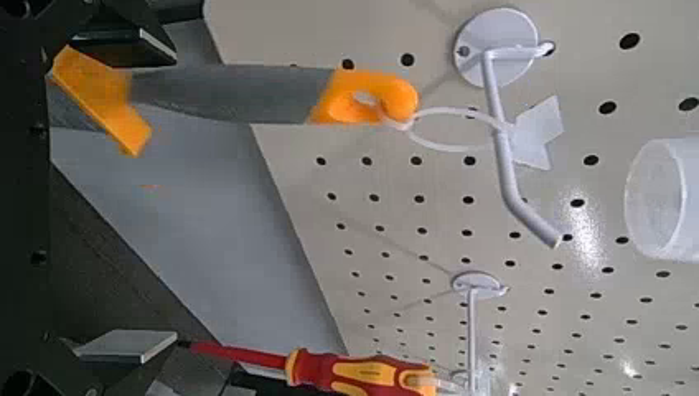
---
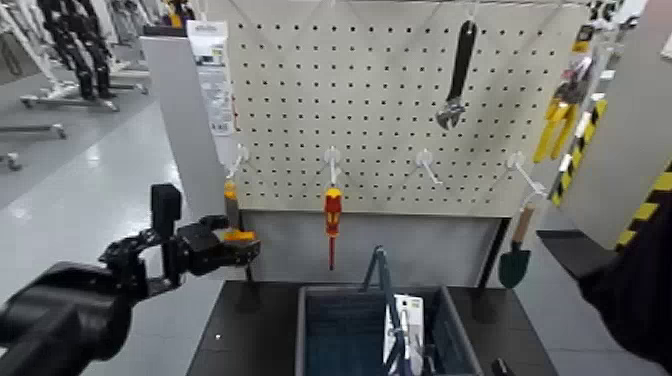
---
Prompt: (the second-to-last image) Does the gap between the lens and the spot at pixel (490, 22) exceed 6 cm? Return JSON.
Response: {"result": true}

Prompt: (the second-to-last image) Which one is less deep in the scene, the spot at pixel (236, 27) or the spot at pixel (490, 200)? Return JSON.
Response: {"result": "spot at pixel (236, 27)"}

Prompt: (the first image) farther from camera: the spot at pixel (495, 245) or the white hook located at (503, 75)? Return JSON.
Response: {"result": "spot at pixel (495, 245)"}

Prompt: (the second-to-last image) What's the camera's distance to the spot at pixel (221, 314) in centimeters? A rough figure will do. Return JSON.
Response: {"result_cm": 50}

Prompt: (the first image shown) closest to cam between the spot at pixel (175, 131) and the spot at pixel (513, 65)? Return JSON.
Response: {"result": "spot at pixel (513, 65)"}

